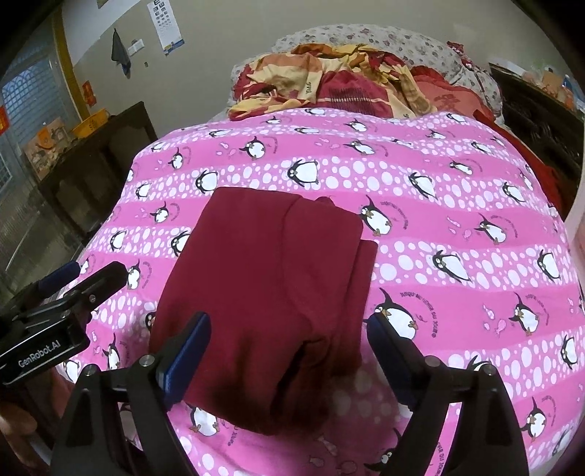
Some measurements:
[request] please estimate depth for pixel (397,423)
Answer in cm. Answer in JSON.
[reply] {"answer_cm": 13.2}
[request] Which is the far one, pixel (235,431) or pixel (360,94)? Answer in JSON.
[reply] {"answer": "pixel (360,94)"}
[request] For pixel (353,104) and pixel (181,320), which is farther from the camera? Answer in JSON.
[reply] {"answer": "pixel (353,104)"}
[request] For this image, is the camera closer to pixel (156,344) or not, when compared with pixel (370,173)? Answer in JSON.
[reply] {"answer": true}
[request] Find the real distance, not the image one, between pixel (181,320) and pixel (360,94). Answer in cm. Answer in JSON.
[reply] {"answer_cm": 82.0}
